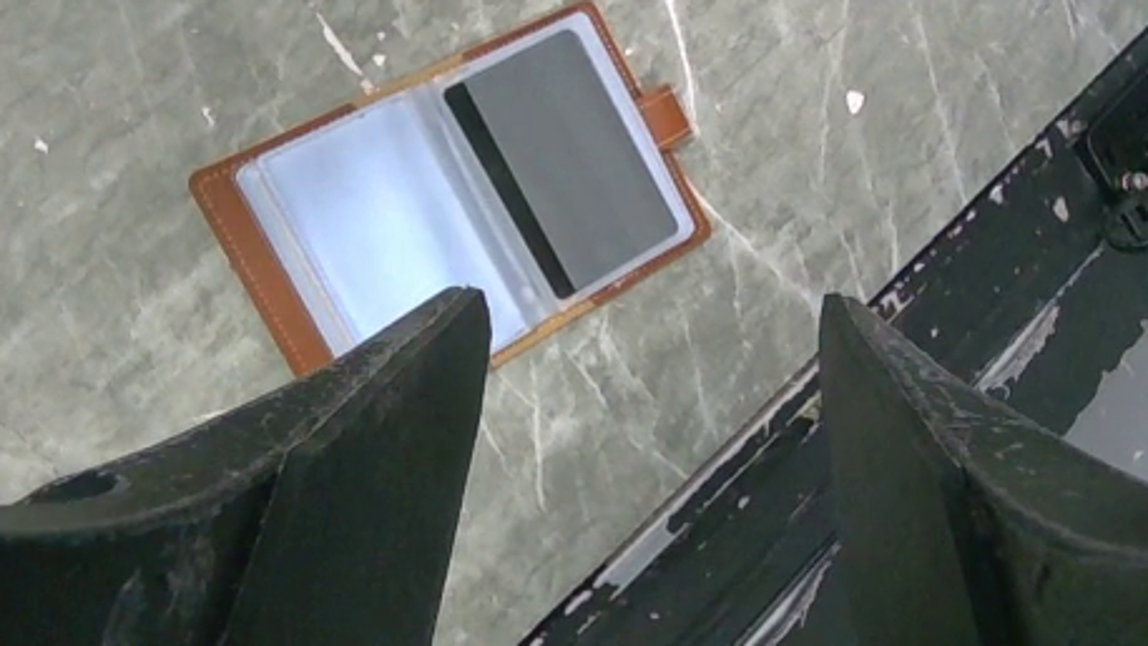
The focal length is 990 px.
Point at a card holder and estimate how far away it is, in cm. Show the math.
Location: (450, 179)
Endpoints: (258, 308), (683, 115)
Size in the image = √((683 − 258)² + (308 − 115)²) = 467 px
True size ≈ 16.7 cm
Depth = focal length × true size ÷ size in the image = 990 × 16.7 ÷ 467 = 35.4 cm
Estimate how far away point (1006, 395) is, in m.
0.447
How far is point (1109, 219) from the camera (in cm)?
49.0
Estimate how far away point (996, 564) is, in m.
0.072
